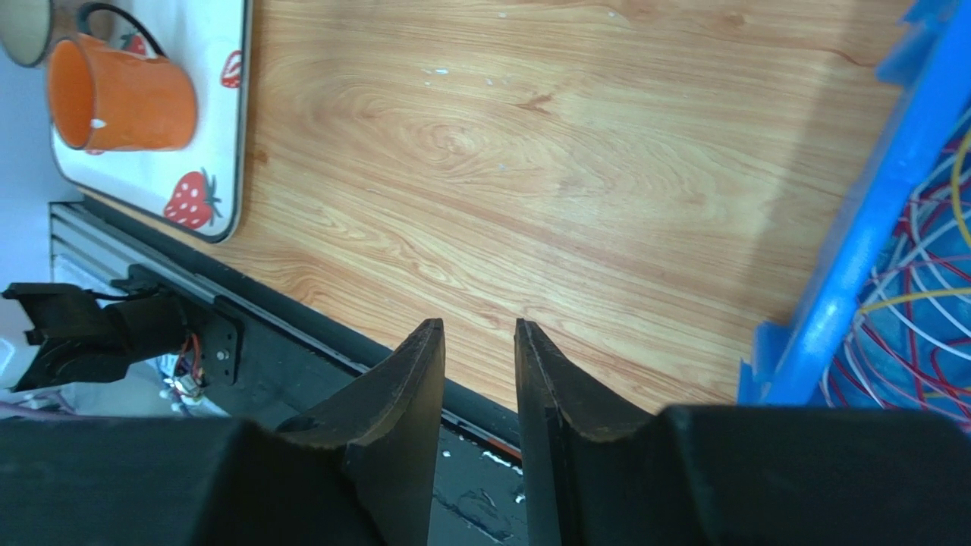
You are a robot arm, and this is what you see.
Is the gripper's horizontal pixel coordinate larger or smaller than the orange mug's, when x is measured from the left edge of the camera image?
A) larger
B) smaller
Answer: A
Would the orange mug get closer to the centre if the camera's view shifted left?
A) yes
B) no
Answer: A
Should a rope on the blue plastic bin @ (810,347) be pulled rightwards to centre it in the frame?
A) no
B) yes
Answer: A
